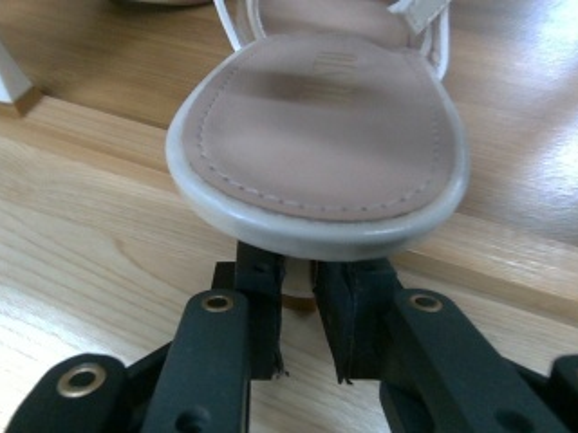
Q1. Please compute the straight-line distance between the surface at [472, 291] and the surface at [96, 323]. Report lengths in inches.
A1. approximately 4.4 inches

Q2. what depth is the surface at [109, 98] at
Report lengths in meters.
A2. approximately 0.158 meters

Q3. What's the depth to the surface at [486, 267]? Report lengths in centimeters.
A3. approximately 12.1 centimeters

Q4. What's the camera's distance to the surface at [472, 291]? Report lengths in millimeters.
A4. approximately 122 millimeters

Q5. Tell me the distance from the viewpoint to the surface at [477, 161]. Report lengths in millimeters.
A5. approximately 147 millimeters

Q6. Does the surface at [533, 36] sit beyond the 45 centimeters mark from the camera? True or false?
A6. false

